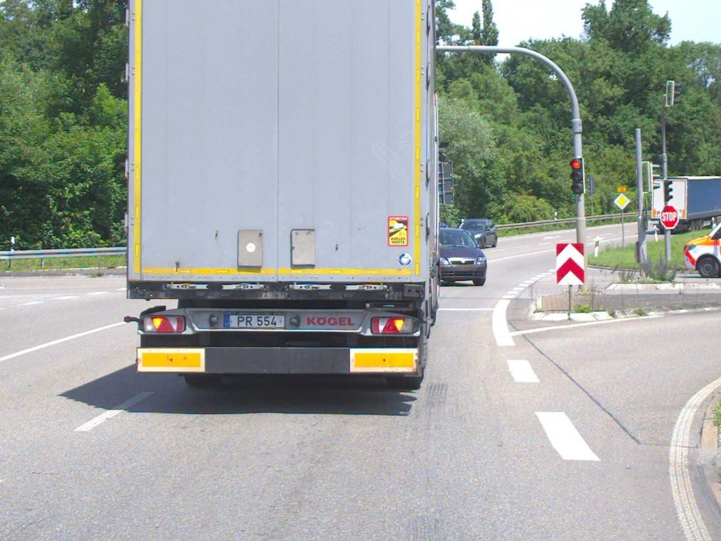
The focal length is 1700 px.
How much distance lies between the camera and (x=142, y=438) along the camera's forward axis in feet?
42.2

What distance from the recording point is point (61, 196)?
70290mm

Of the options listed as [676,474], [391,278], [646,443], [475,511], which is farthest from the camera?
[391,278]

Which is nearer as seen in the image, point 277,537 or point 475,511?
point 277,537

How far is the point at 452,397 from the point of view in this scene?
53.9 feet

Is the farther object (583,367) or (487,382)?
(583,367)

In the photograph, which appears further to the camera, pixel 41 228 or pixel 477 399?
pixel 41 228

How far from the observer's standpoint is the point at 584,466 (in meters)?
11.6

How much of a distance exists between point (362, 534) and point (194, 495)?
5.33ft

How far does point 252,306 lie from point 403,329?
2962 millimetres

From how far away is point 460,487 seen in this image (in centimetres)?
1055

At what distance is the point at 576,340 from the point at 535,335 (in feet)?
4.83

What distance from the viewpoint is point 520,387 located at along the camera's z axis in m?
17.3

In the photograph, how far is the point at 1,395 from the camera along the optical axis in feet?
53.4

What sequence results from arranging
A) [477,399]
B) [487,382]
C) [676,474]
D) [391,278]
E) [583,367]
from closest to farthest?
[676,474], [391,278], [477,399], [487,382], [583,367]

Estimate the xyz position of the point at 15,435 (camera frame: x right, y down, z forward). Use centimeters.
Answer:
(-265, 126, 1303)

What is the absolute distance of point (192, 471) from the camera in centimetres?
1116

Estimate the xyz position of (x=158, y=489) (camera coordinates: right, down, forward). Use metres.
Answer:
(-1.23, 1.32, 10.28)

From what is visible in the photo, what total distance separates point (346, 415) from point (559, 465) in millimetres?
3312

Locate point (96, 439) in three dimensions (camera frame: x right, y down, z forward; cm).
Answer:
(-199, 126, 1278)

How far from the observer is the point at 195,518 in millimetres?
9314

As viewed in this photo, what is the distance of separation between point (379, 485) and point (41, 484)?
211 cm

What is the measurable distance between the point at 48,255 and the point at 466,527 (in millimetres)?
58508
